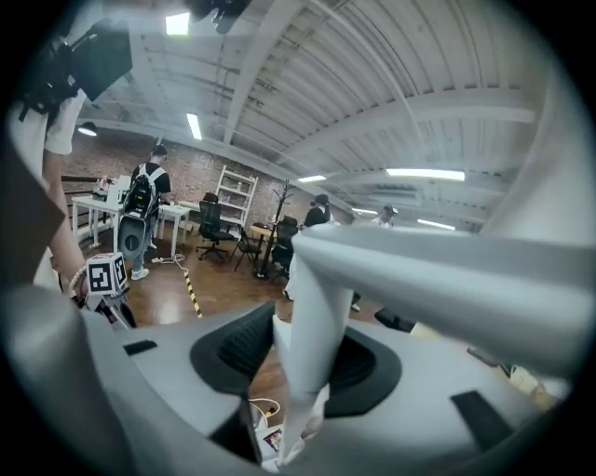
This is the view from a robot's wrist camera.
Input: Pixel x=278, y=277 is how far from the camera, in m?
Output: about 2.651 metres
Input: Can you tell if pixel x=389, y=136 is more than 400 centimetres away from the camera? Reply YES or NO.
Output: NO
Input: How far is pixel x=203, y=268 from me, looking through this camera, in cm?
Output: about 199.0 centimetres
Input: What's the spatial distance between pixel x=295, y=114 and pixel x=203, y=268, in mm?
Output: about 3156 millimetres
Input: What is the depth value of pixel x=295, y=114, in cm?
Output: about 213.7 centimetres
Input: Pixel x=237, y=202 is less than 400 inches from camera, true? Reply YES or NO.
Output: YES
